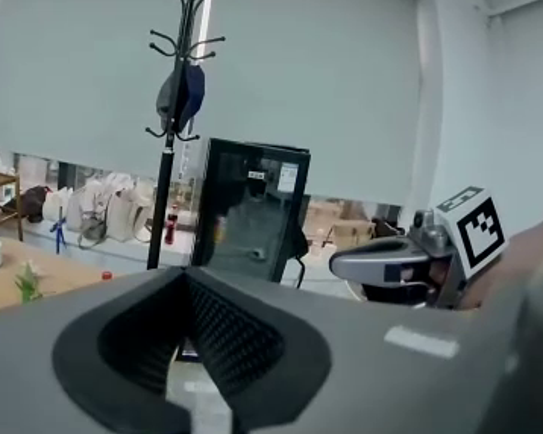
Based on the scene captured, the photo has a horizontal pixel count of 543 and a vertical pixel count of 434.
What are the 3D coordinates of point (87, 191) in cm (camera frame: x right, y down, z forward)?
(-102.5, -9.3, 101.5)

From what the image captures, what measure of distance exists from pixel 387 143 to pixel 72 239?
226.5 centimetres

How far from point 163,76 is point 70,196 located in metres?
0.928

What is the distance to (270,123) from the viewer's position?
1.384 m

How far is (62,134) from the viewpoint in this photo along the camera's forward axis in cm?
96.4

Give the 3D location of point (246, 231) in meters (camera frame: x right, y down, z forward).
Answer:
(-0.093, 0.057, 0.904)

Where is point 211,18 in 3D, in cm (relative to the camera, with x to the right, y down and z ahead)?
(-27.8, -120.7, 104.5)

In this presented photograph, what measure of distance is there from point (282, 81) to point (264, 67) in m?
0.146

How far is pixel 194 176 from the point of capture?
4.435 ft

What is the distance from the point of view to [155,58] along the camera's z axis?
39.82 inches

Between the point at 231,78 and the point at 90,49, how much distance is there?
0.949 metres

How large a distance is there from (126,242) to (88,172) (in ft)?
1.967

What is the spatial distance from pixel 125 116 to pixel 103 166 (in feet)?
1.177

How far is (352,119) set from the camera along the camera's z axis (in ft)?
5.147

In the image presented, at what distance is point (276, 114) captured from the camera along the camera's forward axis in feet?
4.522

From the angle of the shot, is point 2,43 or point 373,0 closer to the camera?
point 2,43

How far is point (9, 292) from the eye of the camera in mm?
443

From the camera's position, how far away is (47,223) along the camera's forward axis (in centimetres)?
95.0

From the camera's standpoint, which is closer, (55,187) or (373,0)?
(55,187)

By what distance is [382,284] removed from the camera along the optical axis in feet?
0.845

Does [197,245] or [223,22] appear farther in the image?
[223,22]
